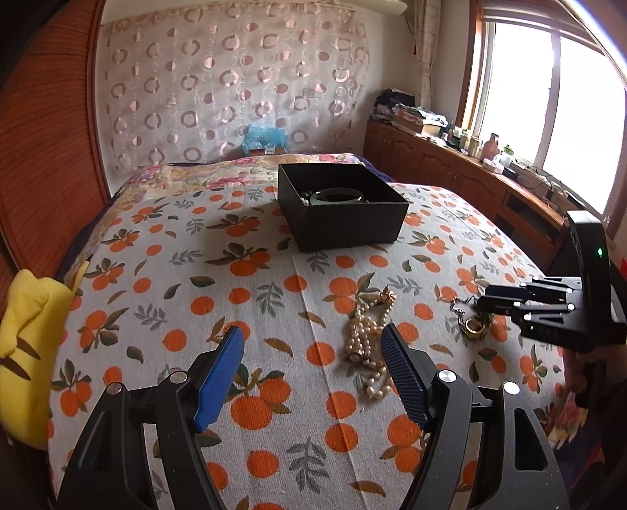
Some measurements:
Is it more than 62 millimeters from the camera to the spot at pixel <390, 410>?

yes

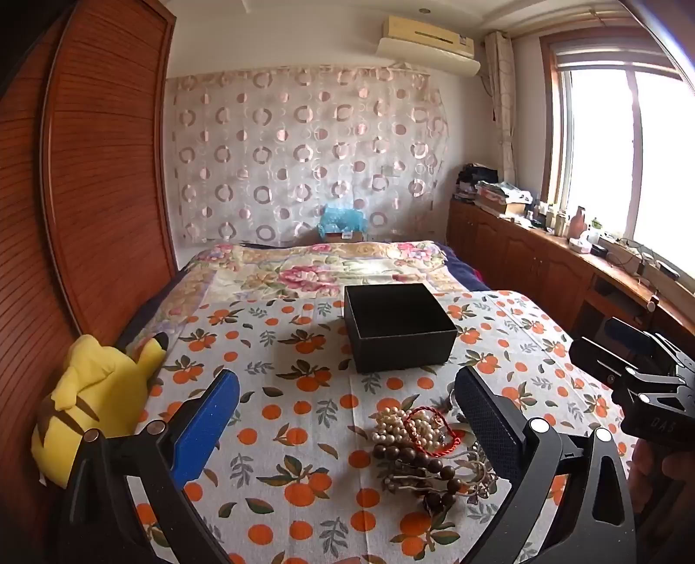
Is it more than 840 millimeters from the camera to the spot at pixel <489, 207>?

yes

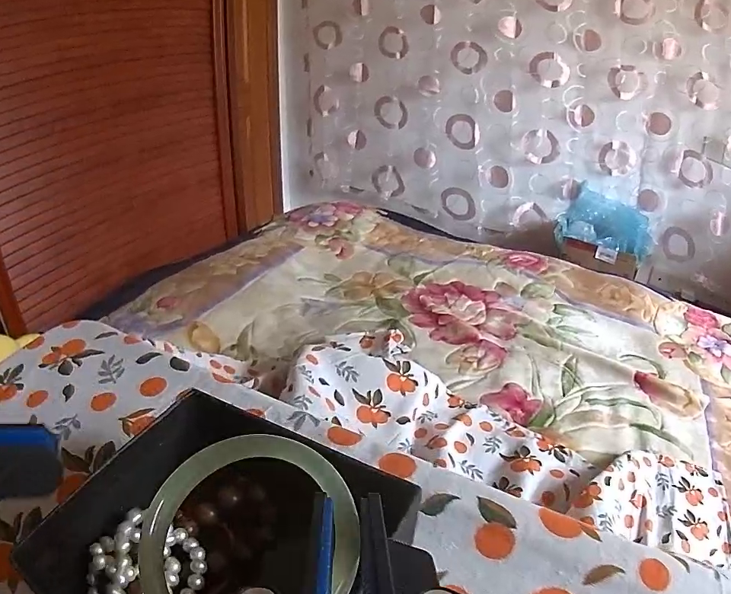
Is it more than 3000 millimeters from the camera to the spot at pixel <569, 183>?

no

